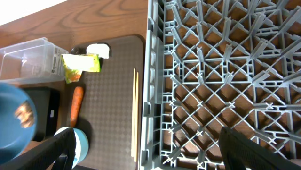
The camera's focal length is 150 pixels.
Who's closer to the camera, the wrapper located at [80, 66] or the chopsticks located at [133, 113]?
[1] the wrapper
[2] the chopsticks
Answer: [2] the chopsticks
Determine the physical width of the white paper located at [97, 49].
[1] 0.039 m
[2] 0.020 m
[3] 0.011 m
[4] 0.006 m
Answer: [1] 0.039 m
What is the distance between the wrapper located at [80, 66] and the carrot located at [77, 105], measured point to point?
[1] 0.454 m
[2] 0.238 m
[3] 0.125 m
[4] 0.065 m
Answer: [3] 0.125 m
